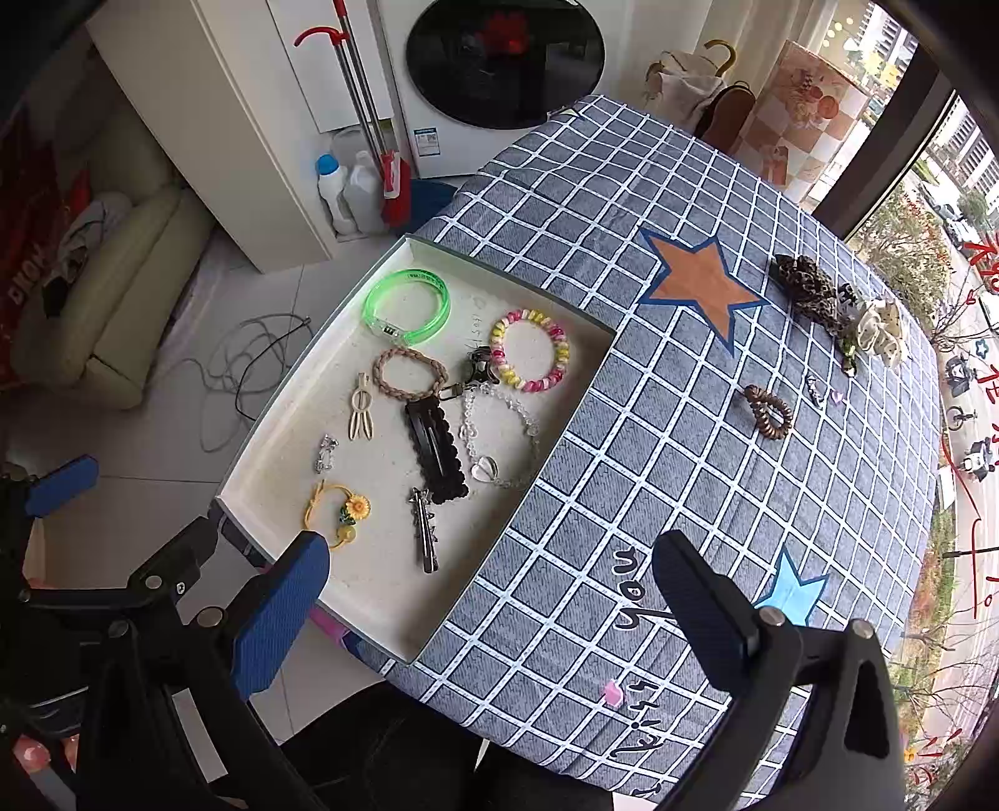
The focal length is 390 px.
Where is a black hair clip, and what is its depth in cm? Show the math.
Location: (428, 426)
Opposite edges: (421, 399), (450, 500)
Span in the image = √((450 − 421)² + (500 − 399)²) = 105 px
True span ≈ 7.9 cm
Depth = focal length × true span / span in the image = 390 × 7.9 / 105 = 29.3 cm
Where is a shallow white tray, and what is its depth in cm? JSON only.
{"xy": [379, 592], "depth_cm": 26.6}
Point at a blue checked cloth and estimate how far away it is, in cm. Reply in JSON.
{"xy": [660, 446], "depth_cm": 29.0}
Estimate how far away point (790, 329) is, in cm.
31.5
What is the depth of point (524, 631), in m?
0.258
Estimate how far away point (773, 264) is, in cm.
33.9
